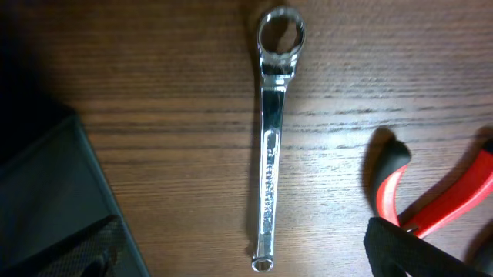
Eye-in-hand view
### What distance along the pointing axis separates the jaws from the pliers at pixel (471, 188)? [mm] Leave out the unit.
42

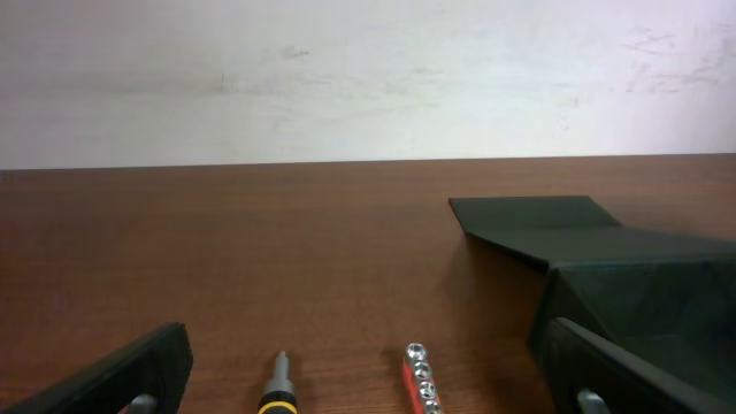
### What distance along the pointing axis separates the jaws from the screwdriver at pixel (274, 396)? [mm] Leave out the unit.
91

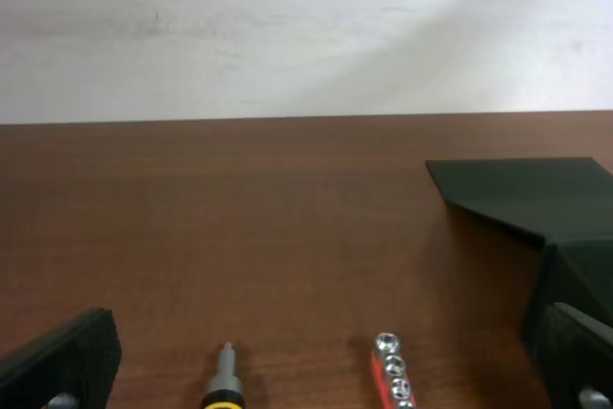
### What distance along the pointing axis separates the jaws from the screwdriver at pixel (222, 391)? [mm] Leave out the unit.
94

